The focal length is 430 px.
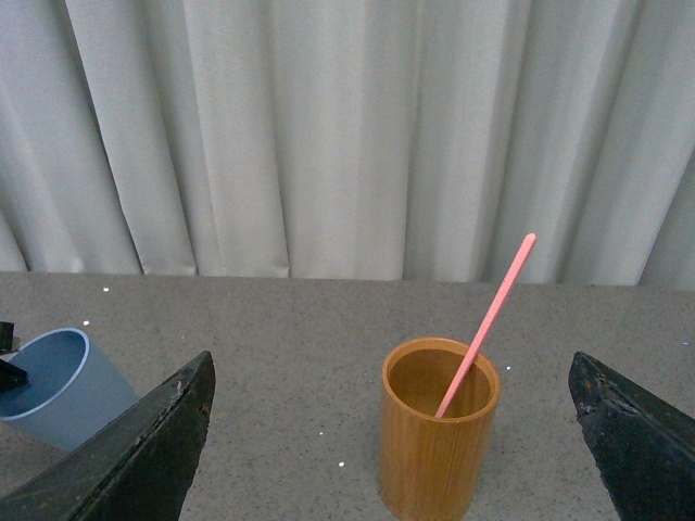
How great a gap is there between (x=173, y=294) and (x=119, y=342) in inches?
4.08

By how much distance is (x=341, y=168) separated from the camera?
0.57 metres

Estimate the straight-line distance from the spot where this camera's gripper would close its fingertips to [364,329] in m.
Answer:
0.45

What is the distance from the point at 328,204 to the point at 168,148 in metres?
0.23

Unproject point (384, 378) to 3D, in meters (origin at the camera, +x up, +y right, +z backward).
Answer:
(-0.078, 0.026, -0.299)

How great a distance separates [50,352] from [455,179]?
493 mm

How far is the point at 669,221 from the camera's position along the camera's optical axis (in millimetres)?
624

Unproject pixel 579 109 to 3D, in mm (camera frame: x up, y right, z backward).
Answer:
(193, 284, -526)

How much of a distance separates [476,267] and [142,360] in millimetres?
473

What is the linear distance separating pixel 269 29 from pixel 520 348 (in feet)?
1.57

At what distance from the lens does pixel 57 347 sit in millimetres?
351

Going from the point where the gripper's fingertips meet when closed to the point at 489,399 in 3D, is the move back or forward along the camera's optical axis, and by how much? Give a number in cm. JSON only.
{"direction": "forward", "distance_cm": 19.6}

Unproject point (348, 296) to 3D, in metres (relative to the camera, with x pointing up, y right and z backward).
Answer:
(-0.043, 0.000, -0.608)

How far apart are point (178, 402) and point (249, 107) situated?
496mm

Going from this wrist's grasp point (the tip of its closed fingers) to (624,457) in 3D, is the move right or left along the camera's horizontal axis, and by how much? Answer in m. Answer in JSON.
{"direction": "right", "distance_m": 0.045}

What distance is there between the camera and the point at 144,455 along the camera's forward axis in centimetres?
7.1

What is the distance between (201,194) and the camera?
1.986 feet

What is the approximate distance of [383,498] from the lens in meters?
0.35

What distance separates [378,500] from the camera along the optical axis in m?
0.36

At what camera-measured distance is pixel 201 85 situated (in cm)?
49.7

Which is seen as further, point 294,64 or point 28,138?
point 28,138

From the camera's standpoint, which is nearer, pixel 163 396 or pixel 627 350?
pixel 163 396

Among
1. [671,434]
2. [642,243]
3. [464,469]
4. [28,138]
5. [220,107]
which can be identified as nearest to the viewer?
[671,434]

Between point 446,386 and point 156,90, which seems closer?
point 446,386

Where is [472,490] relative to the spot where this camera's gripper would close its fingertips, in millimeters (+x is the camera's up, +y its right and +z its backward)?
(-153, 90, -235)

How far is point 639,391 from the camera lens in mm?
83

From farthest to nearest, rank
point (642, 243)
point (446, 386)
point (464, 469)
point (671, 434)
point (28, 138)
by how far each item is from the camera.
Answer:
1. point (642, 243)
2. point (28, 138)
3. point (446, 386)
4. point (464, 469)
5. point (671, 434)
